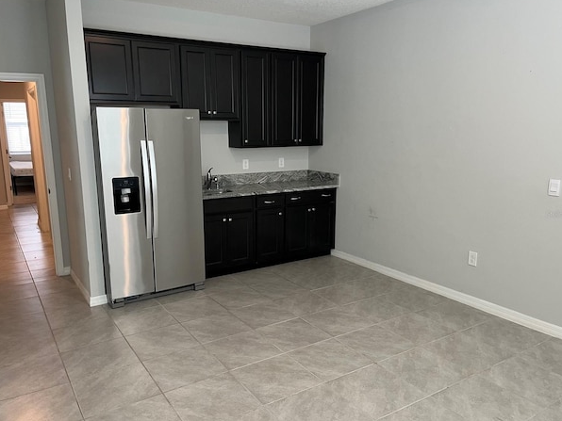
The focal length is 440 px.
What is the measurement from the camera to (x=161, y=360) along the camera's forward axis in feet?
9.88

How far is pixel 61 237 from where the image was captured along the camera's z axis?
4805 mm

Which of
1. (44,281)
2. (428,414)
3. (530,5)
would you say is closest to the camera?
(428,414)

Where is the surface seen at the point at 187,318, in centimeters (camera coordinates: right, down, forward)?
(-79, 91, 367)

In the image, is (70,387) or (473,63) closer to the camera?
(70,387)

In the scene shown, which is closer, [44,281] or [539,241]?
[539,241]

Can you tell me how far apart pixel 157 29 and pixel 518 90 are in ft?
11.2

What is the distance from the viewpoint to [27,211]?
27.6 ft

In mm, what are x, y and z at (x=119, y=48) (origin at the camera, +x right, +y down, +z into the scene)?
(-1483, -1486, 4028)

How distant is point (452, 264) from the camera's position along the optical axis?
406cm

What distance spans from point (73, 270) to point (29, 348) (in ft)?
5.33

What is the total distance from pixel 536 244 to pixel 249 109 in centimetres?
310

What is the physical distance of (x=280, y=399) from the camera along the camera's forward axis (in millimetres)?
2566

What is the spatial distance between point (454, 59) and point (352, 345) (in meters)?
2.58

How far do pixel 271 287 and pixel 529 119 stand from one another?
2.68 meters

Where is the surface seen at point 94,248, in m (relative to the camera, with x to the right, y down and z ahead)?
(-1.68, 0.34, 3.94)

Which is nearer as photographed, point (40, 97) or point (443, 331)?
point (443, 331)

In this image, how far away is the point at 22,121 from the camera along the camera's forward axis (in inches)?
438

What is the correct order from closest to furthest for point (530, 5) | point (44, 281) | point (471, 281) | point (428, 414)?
point (428, 414), point (530, 5), point (471, 281), point (44, 281)

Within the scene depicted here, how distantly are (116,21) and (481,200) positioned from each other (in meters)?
3.80

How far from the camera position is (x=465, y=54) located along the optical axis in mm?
3736

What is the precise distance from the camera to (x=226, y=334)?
11.1 ft

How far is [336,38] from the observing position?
511 centimetres
